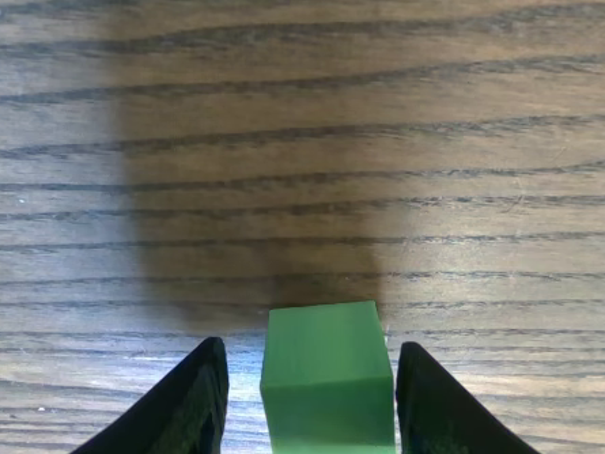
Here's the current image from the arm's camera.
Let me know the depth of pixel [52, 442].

13.2 centimeters.

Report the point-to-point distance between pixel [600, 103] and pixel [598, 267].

4.1 centimeters.

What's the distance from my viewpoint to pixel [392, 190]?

10.3 centimeters.

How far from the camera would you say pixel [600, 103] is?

9.5 centimeters.

